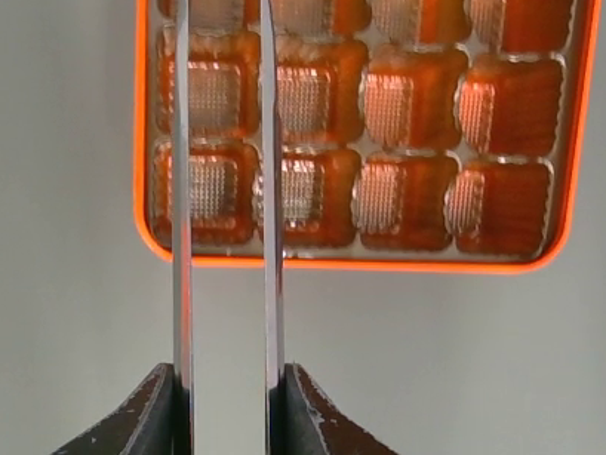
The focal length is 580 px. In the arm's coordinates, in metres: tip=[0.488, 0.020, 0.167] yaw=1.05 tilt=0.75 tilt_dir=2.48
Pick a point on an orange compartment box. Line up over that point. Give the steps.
Orange compartment box: at (434, 54)
Where the gripper would land: (199, 300)
Offset right in the image ≈ 0.098 m
Offset up in the image ≈ 0.110 m
Image right, in the arm's axes = (cos(yaw), sin(yaw)) = (cos(1.05), sin(1.05)) = (0.498, 0.867)
Image up, in the arm's axes = (-sin(yaw), cos(yaw)) = (-0.867, 0.498)
Move = offset right · image right + offset up · image up = 0.098 · (0.498, 0.867) + 0.110 · (-0.867, 0.498) = (-0.047, 0.140) m
Goal = tip + move = (0.488, 0.020) + (-0.047, 0.140) = (0.441, 0.160) m
Distance to move = √((-0.047)² + 0.140²) = 0.148 m
Lined up before the move (within 0.02 m)? 0.148 ≥ 0.02, so no
